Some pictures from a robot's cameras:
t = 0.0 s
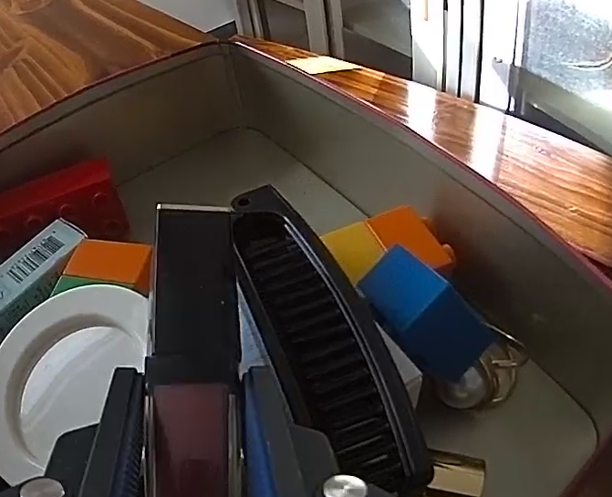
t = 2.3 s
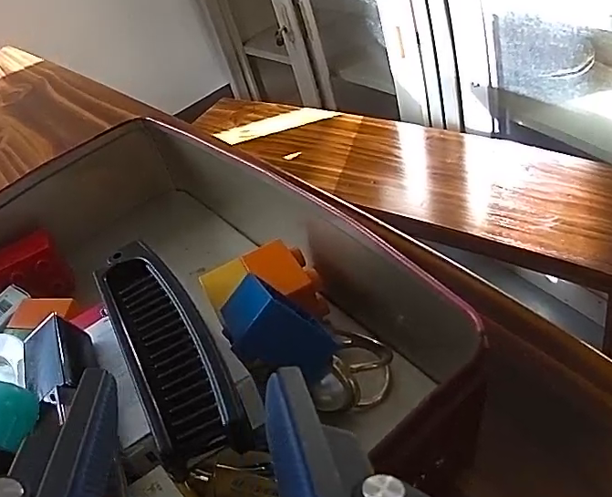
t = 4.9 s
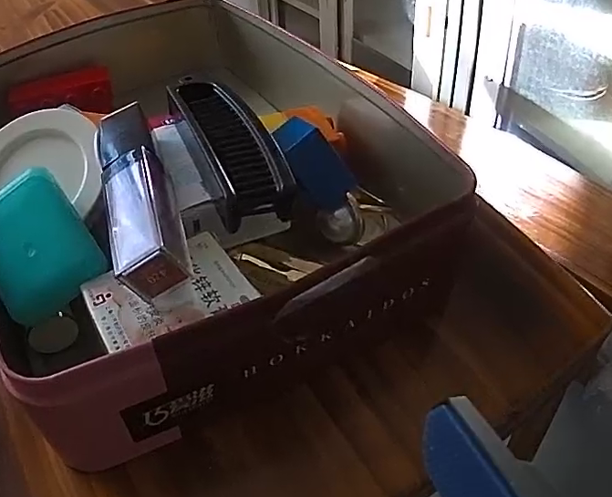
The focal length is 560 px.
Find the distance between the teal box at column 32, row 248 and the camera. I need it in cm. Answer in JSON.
{"value_cm": 17.6}
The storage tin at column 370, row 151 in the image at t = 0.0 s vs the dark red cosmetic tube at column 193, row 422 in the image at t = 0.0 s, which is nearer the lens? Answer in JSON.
{"value": "dark red cosmetic tube"}
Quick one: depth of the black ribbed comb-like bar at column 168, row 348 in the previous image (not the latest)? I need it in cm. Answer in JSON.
{"value_cm": 16.1}
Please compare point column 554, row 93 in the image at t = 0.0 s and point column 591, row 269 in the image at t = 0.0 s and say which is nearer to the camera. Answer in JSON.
{"value": "point column 591, row 269 in the image at t = 0.0 s"}
